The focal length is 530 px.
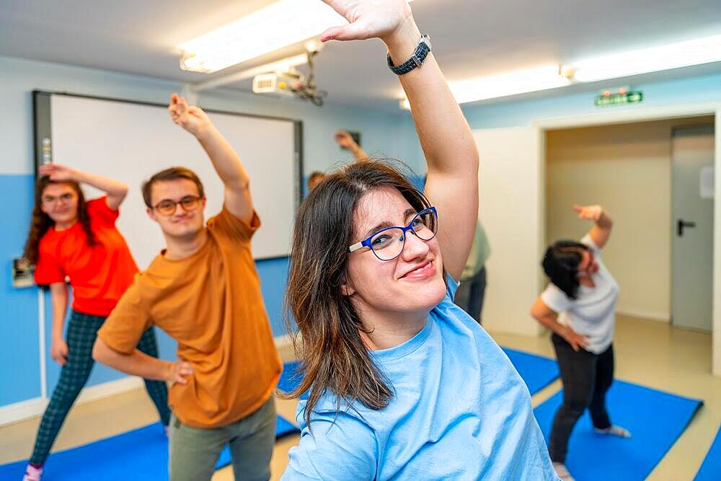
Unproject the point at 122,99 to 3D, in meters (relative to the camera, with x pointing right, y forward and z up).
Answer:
(-1.90, 4.24, 1.12)

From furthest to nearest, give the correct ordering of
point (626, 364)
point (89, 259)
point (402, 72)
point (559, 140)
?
point (559, 140)
point (626, 364)
point (89, 259)
point (402, 72)

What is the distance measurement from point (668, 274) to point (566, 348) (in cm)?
405

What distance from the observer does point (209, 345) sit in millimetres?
1924

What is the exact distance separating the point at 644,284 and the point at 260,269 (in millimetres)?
4461

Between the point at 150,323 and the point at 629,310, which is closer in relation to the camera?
the point at 150,323

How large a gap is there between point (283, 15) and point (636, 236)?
17.1 feet

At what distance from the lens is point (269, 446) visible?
2043mm

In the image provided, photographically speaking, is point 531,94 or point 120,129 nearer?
point 120,129

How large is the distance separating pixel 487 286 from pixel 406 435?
17.1 ft

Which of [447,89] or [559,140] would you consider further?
[559,140]

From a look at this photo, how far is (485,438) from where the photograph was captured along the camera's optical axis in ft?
2.77

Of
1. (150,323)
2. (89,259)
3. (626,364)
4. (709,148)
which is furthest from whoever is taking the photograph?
(709,148)

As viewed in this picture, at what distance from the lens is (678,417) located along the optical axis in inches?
140

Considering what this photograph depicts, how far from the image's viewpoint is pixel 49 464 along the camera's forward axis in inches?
123

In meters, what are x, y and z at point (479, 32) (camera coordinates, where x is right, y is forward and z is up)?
(0.71, 3.20, 1.26)

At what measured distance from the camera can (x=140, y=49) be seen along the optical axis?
11.4 ft

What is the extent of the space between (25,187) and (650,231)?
6233mm

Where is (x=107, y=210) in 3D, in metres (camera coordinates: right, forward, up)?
(-1.56, 3.27, 0.19)

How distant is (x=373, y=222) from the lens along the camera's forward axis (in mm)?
937

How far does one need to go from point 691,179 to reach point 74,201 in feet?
19.2

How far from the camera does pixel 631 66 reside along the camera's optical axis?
13.0 feet

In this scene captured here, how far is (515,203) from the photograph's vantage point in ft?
18.4
